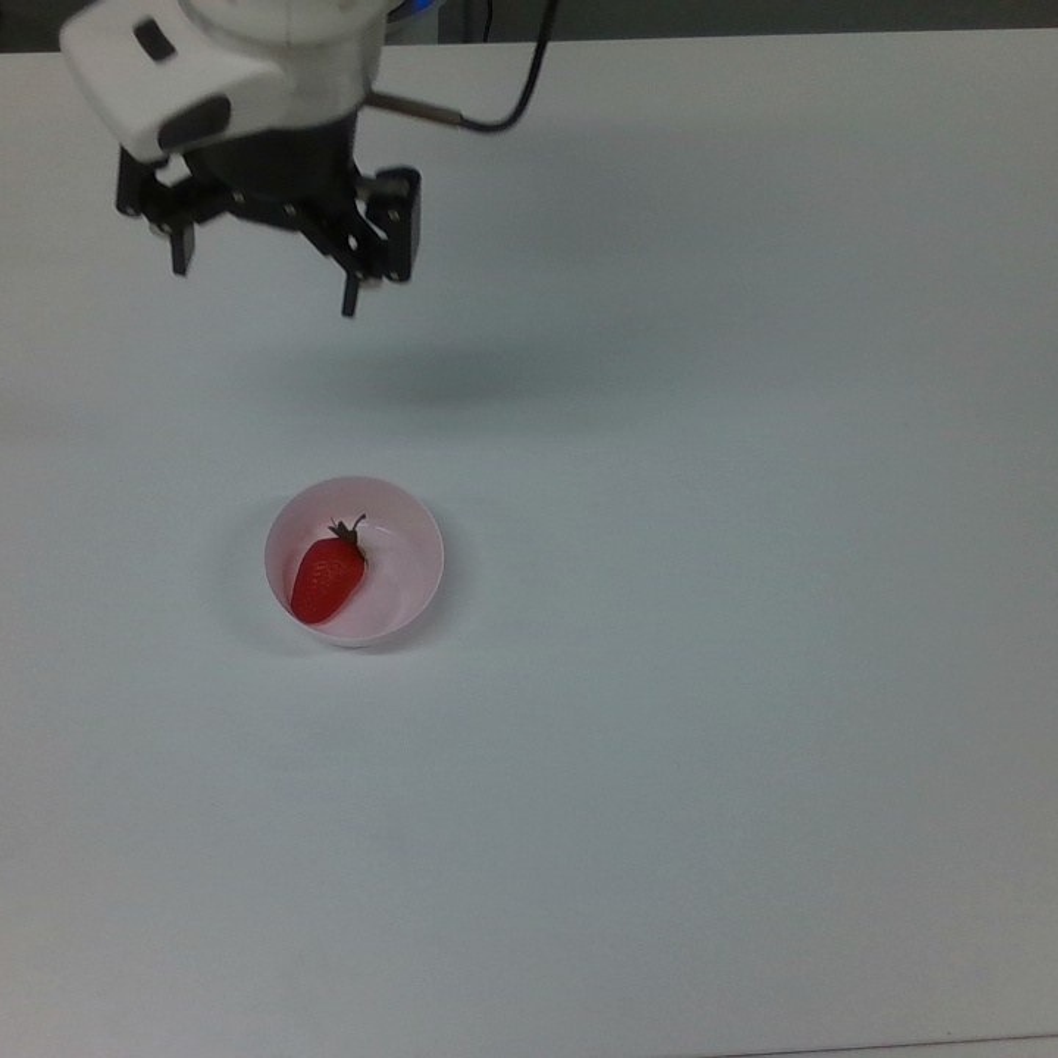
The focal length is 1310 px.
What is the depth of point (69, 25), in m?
0.519
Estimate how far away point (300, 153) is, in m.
0.570
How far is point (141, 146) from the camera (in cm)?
51.3
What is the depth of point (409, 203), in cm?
62.8
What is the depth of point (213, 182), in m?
0.631
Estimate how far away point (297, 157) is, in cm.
57.2
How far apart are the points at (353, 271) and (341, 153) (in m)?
0.087
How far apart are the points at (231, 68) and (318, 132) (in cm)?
6.4
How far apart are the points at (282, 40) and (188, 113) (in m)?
0.046
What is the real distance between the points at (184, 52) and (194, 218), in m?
0.146
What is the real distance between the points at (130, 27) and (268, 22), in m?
0.061
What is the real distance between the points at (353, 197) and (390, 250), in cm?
3.4
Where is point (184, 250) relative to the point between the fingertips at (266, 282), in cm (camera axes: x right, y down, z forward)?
-3.9, -1.2, -2.6
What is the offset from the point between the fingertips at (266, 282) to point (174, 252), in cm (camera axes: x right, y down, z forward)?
-4.4, -1.1, -2.8
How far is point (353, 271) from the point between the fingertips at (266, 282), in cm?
6.6
